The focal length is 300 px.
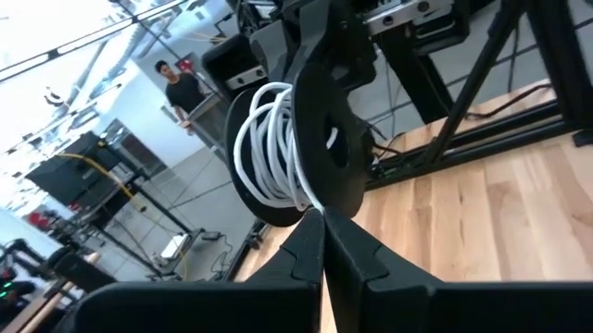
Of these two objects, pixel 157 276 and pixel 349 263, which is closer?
pixel 349 263

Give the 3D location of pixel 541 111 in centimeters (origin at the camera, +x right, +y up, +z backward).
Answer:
(41.6, 10.0, -50.8)

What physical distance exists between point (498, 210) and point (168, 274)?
3016 mm

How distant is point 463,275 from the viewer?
40.2 centimetres

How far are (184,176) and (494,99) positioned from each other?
4.895 metres

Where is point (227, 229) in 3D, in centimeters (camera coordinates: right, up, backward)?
(-71.7, -60.6, -300.8)

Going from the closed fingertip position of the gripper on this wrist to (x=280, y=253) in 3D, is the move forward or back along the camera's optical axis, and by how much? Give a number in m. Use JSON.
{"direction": "back", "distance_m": 0.041}

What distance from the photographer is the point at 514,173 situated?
0.473m

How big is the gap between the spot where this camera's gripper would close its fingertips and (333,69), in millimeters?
114

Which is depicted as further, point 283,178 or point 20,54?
point 20,54

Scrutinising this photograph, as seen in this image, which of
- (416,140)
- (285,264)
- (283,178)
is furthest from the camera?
(416,140)

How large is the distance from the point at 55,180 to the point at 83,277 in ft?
3.744

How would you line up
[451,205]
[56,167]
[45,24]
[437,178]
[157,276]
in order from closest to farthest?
[451,205]
[437,178]
[56,167]
[157,276]
[45,24]

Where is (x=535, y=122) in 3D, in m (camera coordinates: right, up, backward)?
(0.411, 0.082, -0.516)

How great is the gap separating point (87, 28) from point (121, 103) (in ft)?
3.913

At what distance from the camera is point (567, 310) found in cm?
3.5

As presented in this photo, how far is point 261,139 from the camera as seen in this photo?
12.3cm

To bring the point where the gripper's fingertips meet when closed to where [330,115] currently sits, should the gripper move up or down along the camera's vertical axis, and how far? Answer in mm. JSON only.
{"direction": "up", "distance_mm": 44}

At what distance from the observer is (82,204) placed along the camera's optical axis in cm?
246.6

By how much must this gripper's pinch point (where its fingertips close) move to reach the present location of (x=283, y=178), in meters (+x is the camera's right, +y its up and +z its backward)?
(-0.016, 0.016, -0.010)

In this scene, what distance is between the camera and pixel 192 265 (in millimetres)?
2871

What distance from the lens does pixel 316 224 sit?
8.6 centimetres

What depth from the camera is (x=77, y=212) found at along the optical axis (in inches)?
97.72

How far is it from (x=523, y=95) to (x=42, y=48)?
438.1 cm

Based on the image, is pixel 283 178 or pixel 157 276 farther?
pixel 157 276

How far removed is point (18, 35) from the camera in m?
3.147

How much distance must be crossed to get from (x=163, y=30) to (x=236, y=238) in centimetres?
356.8
